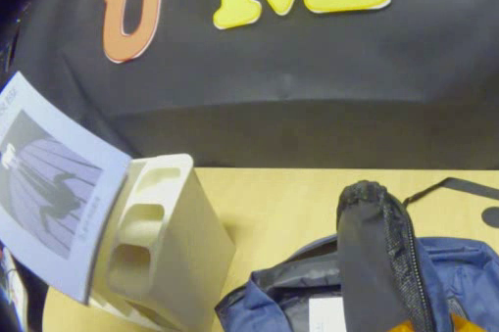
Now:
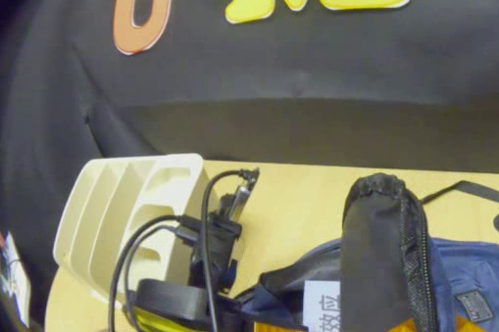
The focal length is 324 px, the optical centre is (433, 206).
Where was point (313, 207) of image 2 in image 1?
[303, 207]
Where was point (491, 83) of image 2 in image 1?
[472, 79]
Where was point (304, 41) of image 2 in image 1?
[290, 44]
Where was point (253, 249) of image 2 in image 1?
[244, 249]
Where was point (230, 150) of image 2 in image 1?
[220, 155]
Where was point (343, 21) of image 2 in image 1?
[327, 23]
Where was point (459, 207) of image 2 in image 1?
[447, 203]
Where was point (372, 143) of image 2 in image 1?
[358, 143]
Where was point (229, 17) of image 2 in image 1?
[217, 23]
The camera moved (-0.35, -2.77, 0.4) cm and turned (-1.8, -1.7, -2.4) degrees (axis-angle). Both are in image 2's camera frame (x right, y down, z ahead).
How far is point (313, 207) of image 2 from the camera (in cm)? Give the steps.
In image 1: (303, 207)
Lens distortion: too large to triangulate
Depth ≈ 59.1 cm
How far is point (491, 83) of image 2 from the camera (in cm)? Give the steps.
In image 1: (472, 79)
Lens distortion: too large to triangulate
Depth ≈ 50.7 cm
